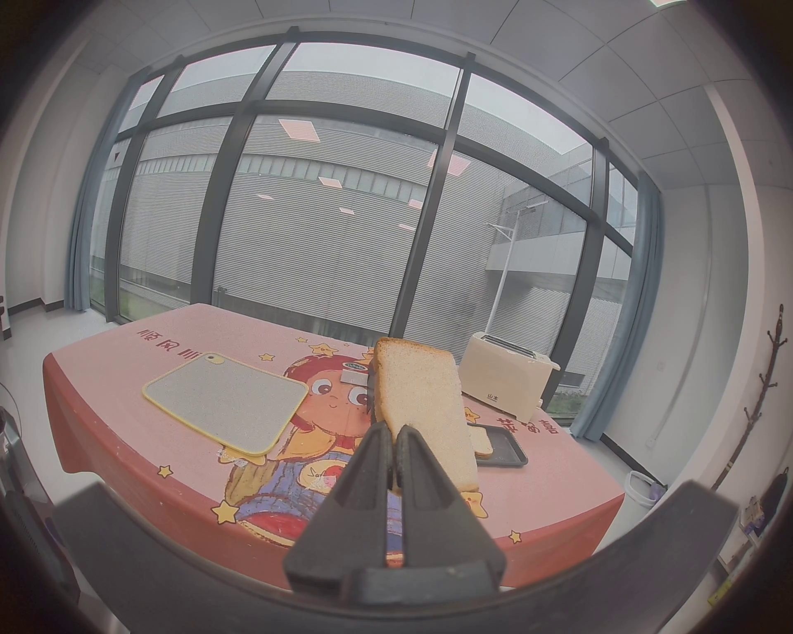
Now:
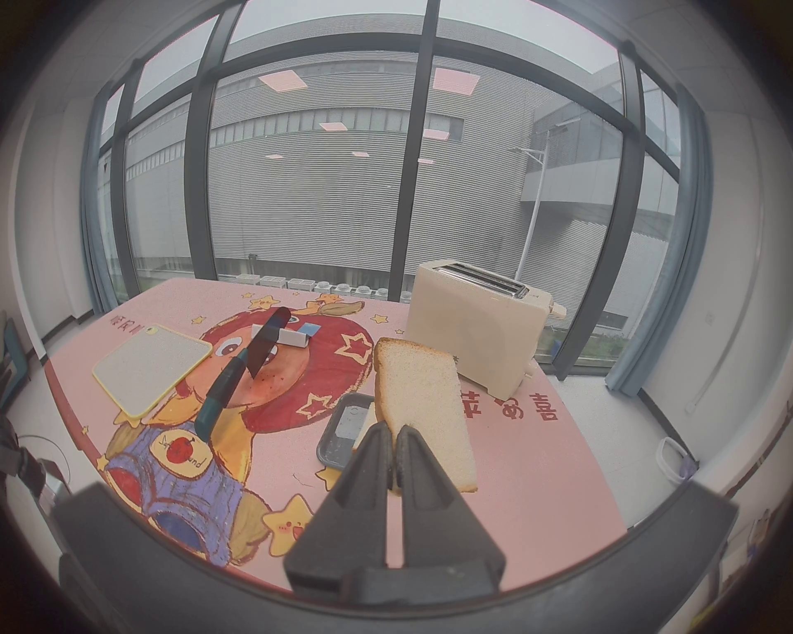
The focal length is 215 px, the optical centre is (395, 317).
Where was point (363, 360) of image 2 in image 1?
hidden
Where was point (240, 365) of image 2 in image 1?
hidden
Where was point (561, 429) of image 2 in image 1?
[562, 438]
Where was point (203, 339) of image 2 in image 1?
[289, 377]
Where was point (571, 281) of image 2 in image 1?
[539, 344]
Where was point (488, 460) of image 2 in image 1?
[533, 452]
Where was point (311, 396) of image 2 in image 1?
hidden
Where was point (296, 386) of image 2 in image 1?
hidden
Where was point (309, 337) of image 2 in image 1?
hidden
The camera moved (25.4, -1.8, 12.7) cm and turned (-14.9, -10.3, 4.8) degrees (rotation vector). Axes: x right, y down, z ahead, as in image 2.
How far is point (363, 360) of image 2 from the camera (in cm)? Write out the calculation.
In image 1: hidden, so can't triangulate
Estimated depth: about 37.4 cm
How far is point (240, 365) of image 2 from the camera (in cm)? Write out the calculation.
In image 1: hidden, so can't triangulate
Estimated depth: about 24.1 cm
